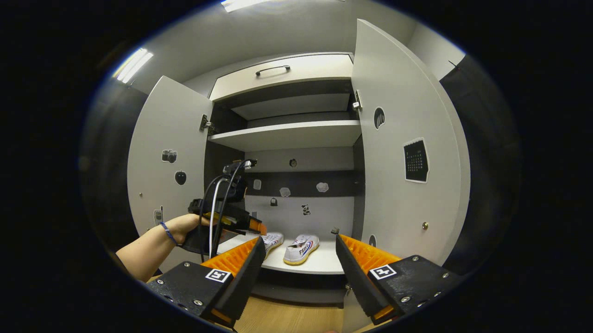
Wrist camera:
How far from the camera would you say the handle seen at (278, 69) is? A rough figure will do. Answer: 15 inches
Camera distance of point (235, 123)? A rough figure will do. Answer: 22 inches
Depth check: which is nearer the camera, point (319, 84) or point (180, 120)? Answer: point (180, 120)
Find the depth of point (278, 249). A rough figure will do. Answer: 19 inches
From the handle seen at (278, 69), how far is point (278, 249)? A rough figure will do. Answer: 28 inches
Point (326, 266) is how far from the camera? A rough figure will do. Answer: 14 inches
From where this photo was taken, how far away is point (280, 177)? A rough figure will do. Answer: 24 inches
